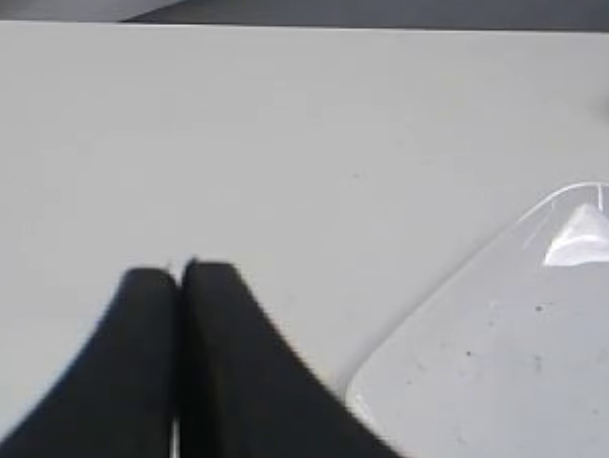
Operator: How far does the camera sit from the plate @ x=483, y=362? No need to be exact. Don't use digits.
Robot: four hundred twenty-five millimetres
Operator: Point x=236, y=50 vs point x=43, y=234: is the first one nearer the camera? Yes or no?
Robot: no
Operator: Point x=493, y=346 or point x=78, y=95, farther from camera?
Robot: point x=78, y=95
